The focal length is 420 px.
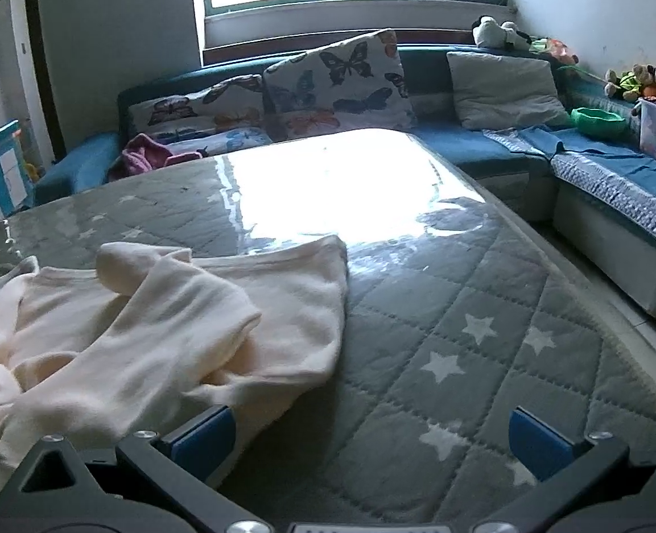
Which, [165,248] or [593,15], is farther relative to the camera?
[593,15]

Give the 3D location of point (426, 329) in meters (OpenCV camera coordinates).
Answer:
(0.059, 0.038, 0.246)

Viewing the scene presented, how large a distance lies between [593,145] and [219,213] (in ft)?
5.712

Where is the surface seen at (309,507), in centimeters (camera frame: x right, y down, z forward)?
(-1.0, 10.2, 15.9)

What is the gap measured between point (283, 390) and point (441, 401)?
0.080 m

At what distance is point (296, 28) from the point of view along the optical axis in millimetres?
2394

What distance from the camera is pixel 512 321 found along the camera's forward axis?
0.798 feet

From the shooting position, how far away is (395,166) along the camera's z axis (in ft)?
1.580

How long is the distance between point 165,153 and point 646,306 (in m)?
1.867

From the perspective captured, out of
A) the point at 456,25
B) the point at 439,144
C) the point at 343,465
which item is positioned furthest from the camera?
the point at 456,25

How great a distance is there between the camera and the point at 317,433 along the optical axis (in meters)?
0.192

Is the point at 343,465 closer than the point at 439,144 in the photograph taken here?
Yes

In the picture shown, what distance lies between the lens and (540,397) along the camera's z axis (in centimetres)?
19.1

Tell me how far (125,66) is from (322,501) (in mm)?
2207

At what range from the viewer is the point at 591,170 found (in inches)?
52.77

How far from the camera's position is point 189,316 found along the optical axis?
240 mm

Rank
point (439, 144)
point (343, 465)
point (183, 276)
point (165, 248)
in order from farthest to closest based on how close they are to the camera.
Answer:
point (439, 144) → point (165, 248) → point (183, 276) → point (343, 465)

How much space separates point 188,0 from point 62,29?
2.195ft

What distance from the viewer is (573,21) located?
1.960 metres

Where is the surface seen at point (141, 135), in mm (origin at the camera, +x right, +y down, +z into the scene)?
(-772, -546, 1559)

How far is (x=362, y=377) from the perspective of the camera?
220mm

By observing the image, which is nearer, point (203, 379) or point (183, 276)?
point (203, 379)

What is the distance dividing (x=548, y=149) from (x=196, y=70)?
1661 mm
